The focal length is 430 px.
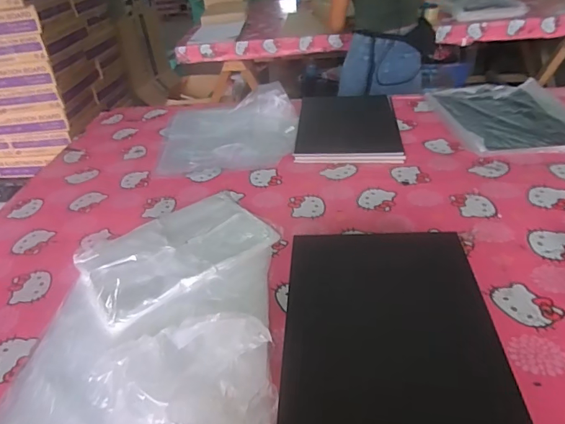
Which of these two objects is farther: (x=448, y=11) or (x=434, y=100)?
(x=448, y=11)

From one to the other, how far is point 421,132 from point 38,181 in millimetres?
1010

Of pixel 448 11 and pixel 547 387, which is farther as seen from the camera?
pixel 448 11

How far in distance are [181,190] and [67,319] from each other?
15.98 inches

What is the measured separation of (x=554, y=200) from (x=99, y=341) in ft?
2.79

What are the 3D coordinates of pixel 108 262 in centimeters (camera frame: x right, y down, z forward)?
(-31.4, 9.0, 76.0)

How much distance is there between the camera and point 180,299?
2.221 feet

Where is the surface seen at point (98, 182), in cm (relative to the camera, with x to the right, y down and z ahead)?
(-46.6, -7.5, 106.1)

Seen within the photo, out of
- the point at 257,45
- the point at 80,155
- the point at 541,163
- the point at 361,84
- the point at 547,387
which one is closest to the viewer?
the point at 547,387

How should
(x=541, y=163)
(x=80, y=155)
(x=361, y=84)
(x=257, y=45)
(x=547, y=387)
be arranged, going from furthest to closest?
(x=257, y=45)
(x=361, y=84)
(x=80, y=155)
(x=541, y=163)
(x=547, y=387)

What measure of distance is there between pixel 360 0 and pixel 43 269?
66.78 inches

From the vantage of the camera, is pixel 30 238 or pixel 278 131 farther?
pixel 278 131

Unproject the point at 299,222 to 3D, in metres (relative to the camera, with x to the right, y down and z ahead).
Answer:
(0.030, 0.020, 0.856)

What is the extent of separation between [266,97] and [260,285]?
0.78 meters

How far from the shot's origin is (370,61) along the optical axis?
2.02 m

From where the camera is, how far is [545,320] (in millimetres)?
636

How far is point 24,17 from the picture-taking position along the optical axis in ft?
7.74

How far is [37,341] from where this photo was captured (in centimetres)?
63.7

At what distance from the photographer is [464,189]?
933 mm

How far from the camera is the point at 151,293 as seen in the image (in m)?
0.71

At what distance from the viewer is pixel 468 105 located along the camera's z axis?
48.63 inches

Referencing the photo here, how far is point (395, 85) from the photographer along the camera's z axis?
201.5cm

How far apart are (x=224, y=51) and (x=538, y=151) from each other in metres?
1.82
